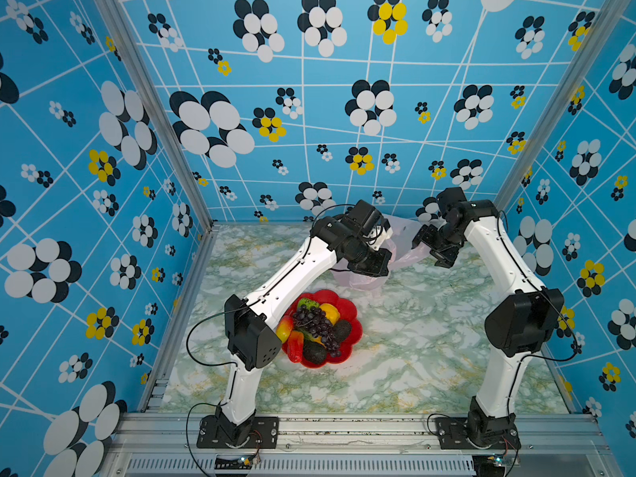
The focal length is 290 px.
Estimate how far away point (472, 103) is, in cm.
90.0
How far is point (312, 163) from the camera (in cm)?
106.5
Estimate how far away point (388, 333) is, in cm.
92.9
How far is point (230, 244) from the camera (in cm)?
116.6
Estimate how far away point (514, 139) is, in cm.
97.4
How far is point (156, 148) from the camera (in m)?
0.93
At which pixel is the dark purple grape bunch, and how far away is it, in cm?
(313, 319), 84.8 cm
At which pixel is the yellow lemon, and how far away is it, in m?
(332, 314), 0.898 m
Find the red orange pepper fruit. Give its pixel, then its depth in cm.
(295, 339), 84.2 cm
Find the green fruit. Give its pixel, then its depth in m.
(309, 303), 0.915 m
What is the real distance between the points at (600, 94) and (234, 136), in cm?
103.3
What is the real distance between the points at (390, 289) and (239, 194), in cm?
68.6
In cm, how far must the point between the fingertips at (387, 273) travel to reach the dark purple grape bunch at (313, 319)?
25.4
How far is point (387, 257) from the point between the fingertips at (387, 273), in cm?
10.2
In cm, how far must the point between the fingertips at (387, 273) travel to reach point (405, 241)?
10.9
